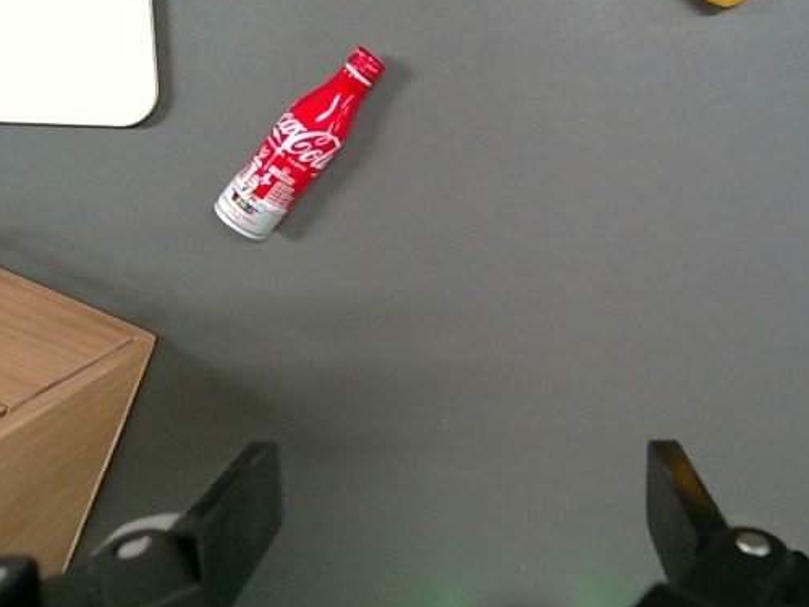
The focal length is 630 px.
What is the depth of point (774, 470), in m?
0.625
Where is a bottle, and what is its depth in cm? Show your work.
Pixel: (306, 136)
Edge pixels: (233, 228), (372, 55)
Apparent size = √((372 - 233)² + (228 - 55)²) = 222 px
Real size ≈ 18.7 cm
Depth = focal length · real size / apparent size = 630 · 18.7 / 222 = 53.1 cm
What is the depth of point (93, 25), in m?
0.536
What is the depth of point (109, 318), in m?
0.580
